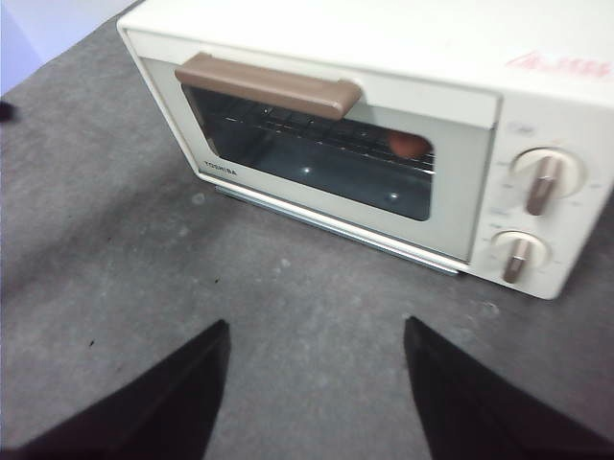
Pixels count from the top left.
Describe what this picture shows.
A white toaster oven with a brown handle and two knobs sits on a dark grey surface, with a reddish-brown object visible behind its glass door.
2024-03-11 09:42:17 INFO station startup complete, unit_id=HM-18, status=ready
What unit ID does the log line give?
HM-18
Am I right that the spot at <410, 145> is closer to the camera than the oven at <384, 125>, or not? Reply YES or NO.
NO
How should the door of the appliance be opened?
Grip the brown handle along the top of the door and pull it gently outward and down.
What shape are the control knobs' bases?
The bases of the knobs are round.
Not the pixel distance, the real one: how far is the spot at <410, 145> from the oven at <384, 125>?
5.4 centimeters
